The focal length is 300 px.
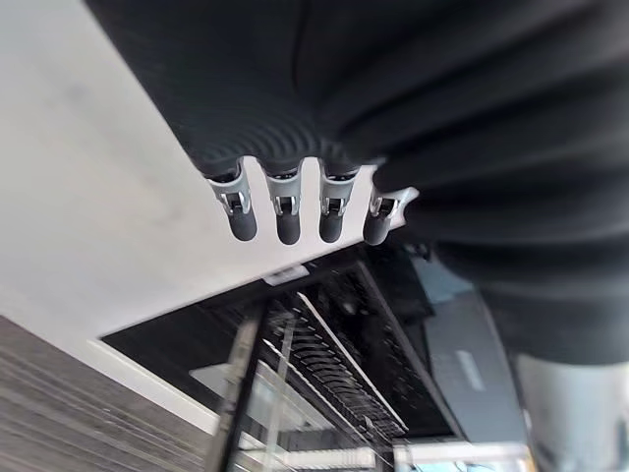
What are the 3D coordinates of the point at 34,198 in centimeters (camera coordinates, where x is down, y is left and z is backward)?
(-5.6, 34.4, -35.6)

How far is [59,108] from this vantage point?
264 mm

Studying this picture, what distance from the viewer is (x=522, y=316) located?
6.3cm

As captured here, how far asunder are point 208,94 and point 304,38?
0.026 m

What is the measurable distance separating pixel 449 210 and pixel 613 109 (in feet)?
0.093

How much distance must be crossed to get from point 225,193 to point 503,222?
3.93 inches

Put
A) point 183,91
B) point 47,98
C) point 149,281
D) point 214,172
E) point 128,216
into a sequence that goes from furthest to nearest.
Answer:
point 149,281 > point 128,216 > point 47,98 > point 214,172 > point 183,91

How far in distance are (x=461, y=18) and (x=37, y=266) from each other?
0.616m

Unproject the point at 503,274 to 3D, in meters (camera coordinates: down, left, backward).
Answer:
(0.006, -0.037, -0.060)

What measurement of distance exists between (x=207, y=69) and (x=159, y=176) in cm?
30.0

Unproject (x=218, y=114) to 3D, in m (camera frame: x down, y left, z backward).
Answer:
(-0.030, 0.023, -0.068)

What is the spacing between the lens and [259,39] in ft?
0.164

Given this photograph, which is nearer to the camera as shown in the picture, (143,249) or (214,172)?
(214,172)

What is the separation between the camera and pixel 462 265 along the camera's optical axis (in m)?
0.067

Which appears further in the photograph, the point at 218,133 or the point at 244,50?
the point at 218,133

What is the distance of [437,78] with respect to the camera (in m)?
0.046

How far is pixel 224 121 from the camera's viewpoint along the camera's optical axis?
6.9 centimetres

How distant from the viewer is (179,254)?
16.31 inches

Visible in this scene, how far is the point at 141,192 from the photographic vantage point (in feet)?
1.101

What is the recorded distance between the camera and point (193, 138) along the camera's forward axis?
3.02 inches

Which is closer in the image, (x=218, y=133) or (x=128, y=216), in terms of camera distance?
(x=218, y=133)

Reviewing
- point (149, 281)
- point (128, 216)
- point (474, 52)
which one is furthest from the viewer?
point (149, 281)
